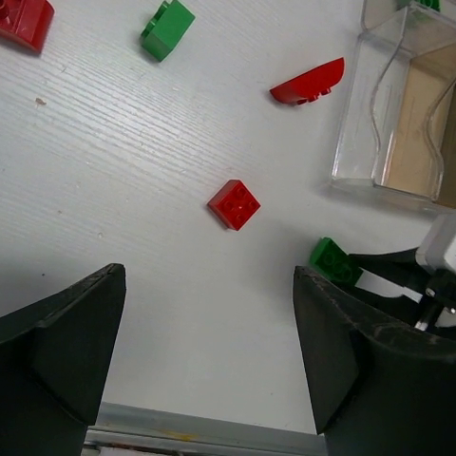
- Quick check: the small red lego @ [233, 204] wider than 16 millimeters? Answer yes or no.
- Yes.
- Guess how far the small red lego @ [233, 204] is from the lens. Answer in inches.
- The small red lego @ [233, 204] sits about 12.4 inches away.
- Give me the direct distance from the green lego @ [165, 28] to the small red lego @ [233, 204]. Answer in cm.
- Just about 14.1 centimeters.
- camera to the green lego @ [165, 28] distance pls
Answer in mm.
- The depth is 262 millimeters.
